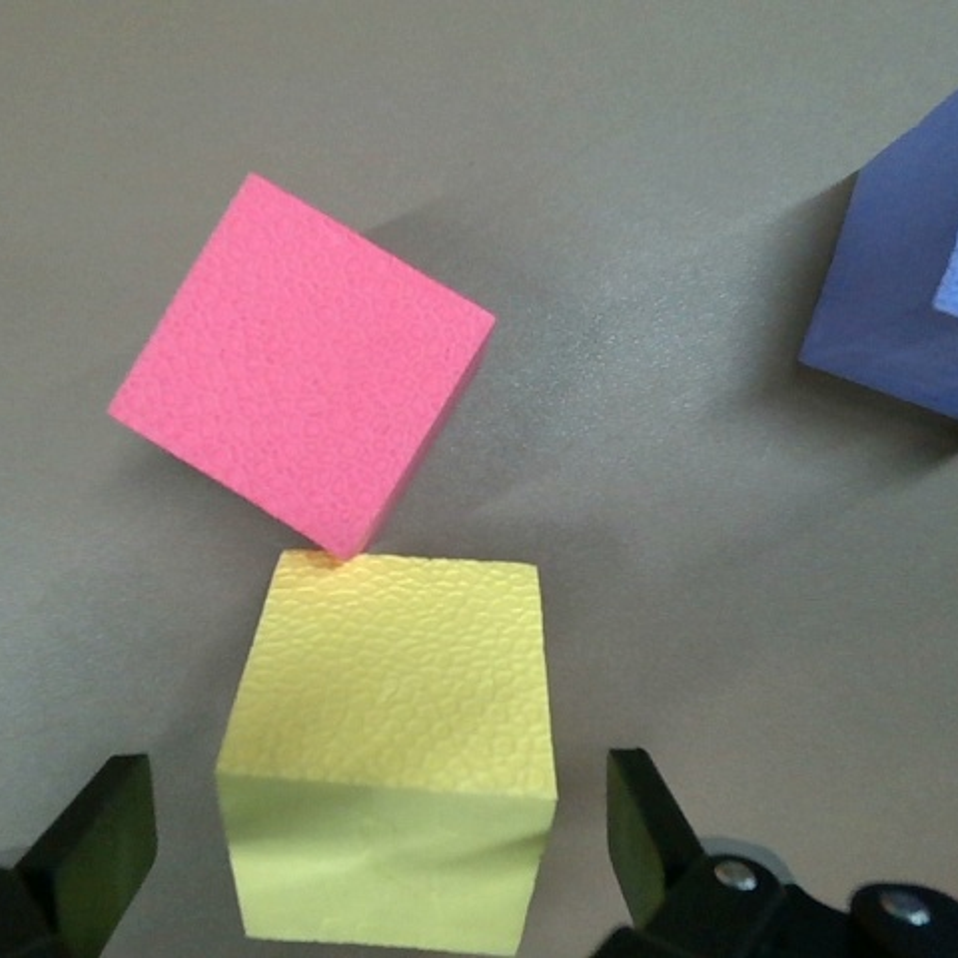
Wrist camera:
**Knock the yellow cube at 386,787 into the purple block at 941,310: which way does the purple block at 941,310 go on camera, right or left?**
Right

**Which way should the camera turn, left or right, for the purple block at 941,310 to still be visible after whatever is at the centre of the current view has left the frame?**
Right

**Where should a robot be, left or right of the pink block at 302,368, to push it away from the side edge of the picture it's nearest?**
Left

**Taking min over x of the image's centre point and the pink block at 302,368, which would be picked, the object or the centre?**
The object

